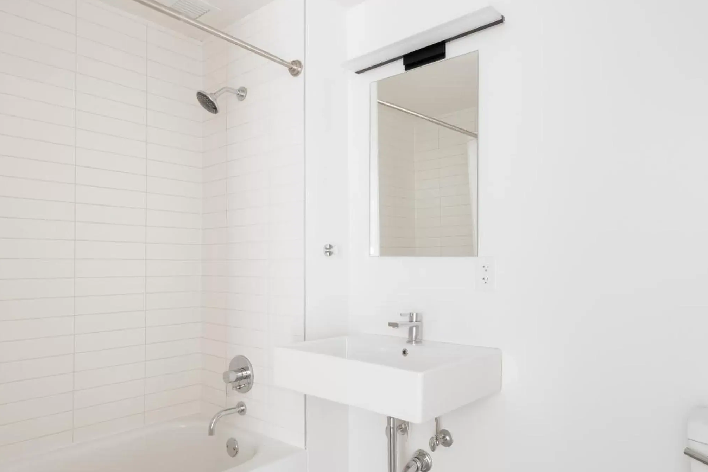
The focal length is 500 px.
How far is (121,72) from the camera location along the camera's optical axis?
7.85 ft

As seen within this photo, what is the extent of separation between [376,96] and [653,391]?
157cm

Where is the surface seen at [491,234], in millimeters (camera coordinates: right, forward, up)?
(513, 1883, 0)

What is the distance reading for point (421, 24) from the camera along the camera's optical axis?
2.15m

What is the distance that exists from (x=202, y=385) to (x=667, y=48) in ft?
8.08

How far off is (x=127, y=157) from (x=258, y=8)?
3.12 feet

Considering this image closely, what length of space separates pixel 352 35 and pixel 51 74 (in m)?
1.36

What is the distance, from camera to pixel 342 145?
92.6 inches

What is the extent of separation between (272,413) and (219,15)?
1.90 meters

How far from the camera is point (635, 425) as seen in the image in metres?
1.53

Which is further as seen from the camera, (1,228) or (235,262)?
(235,262)

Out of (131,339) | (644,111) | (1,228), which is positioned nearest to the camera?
(644,111)

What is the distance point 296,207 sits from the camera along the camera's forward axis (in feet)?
7.09

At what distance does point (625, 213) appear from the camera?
5.23ft

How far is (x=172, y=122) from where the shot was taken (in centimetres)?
259

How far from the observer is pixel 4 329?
1.95m

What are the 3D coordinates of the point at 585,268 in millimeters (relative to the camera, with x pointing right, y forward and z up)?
(759, 1660, -110)

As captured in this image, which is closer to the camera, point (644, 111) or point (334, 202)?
point (644, 111)

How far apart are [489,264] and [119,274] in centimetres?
169

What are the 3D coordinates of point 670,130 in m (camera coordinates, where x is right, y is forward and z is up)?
(0.94, 1.54, 0.31)

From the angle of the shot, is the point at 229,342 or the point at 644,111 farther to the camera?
the point at 229,342

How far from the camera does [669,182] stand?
60.1 inches

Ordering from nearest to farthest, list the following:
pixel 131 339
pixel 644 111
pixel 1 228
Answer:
pixel 644 111 < pixel 1 228 < pixel 131 339
